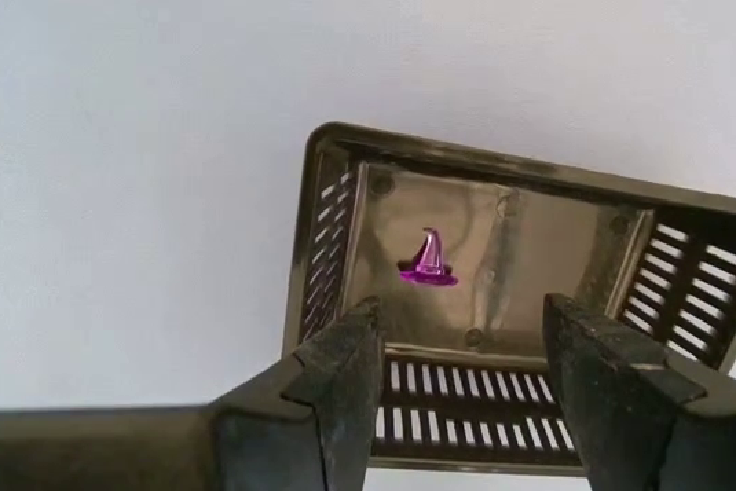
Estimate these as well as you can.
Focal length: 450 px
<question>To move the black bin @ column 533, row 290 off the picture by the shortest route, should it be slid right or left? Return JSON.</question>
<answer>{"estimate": "right"}</answer>
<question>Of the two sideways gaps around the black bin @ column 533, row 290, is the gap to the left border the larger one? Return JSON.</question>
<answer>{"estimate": "yes"}</answer>
